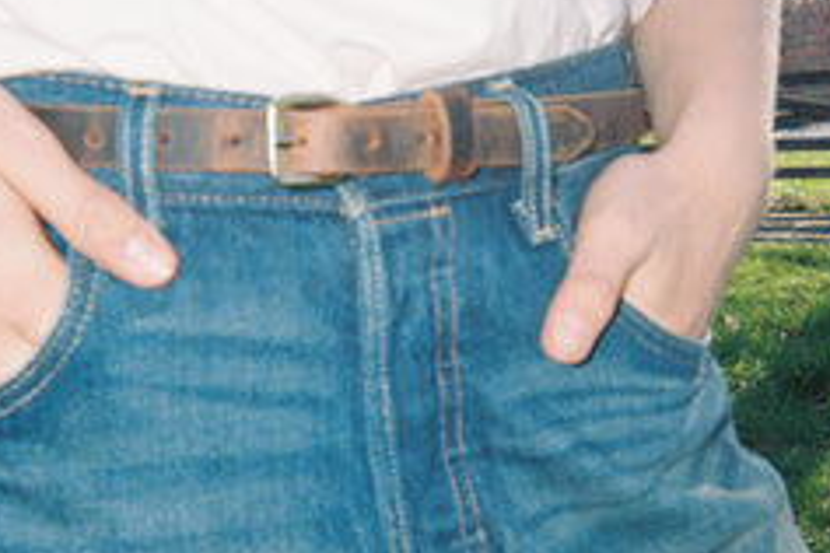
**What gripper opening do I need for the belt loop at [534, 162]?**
0.012 meters

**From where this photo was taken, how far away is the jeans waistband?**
0.496 meters

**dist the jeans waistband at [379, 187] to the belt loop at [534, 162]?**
0.068 meters

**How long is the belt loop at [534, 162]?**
0.069 meters

